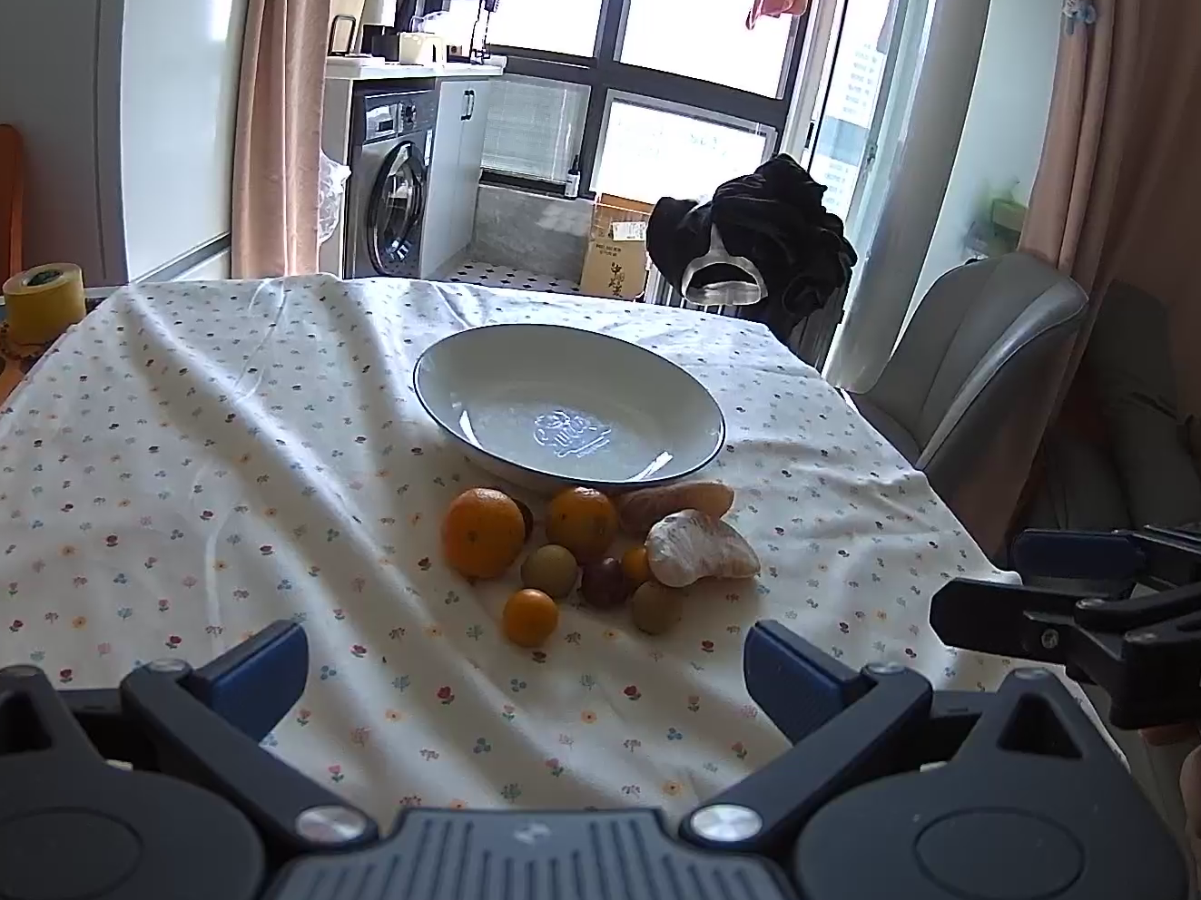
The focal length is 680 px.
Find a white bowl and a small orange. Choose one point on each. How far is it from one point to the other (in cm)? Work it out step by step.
White bowl: at (549, 407), depth ≈ 48.1 cm
Small orange: at (484, 534), depth ≈ 32.4 cm
Difference in the image plane ≈ 8.3 cm
Depth difference = 48.1 − 32.4 = 15.7 cm
Total distance = √(difference in the image plane² + depth difference²) = √(8.3² + 15.7²) = 17.8 cm
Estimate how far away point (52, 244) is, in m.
0.901
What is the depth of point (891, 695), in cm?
8.2
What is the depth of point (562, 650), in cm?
30.9
